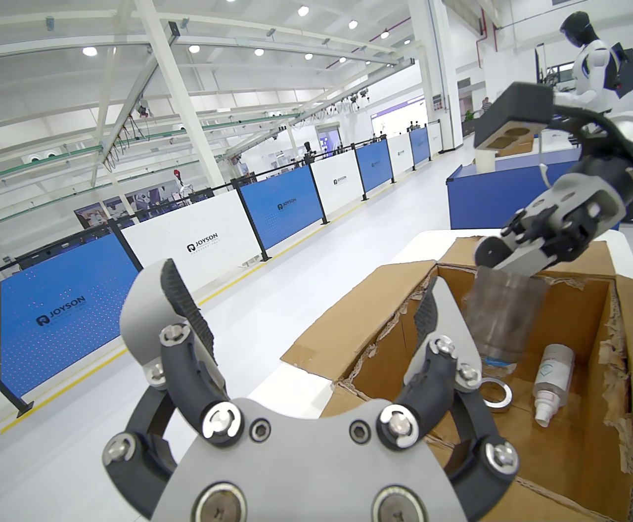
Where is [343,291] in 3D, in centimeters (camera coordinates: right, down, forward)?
(30.6, 21.2, 203.6)

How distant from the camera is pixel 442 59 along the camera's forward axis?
310.32 inches

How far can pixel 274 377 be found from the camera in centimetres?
50.6

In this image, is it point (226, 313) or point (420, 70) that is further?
point (420, 70)

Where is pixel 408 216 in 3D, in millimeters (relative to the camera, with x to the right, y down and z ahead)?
(1388, -702, 3253)

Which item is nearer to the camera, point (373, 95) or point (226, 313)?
point (226, 313)

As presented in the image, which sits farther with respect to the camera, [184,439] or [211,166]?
[211,166]

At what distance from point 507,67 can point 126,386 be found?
16011 millimetres

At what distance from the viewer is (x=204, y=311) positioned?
2532 millimetres

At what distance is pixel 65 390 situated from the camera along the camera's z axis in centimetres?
192.3

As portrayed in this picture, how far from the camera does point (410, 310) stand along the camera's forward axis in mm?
394

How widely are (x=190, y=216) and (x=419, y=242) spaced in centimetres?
255.9

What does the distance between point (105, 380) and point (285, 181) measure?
2974 millimetres

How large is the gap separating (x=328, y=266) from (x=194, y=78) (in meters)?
7.541

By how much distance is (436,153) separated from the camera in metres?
8.596

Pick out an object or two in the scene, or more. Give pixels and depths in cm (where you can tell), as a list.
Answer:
- small white spray bottle (550, 379): 31.8 cm
- dark cylinder (503, 317)
- box (346, 335): 33.0 cm

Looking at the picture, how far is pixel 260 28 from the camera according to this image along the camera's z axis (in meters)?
3.949

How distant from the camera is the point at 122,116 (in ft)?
15.123
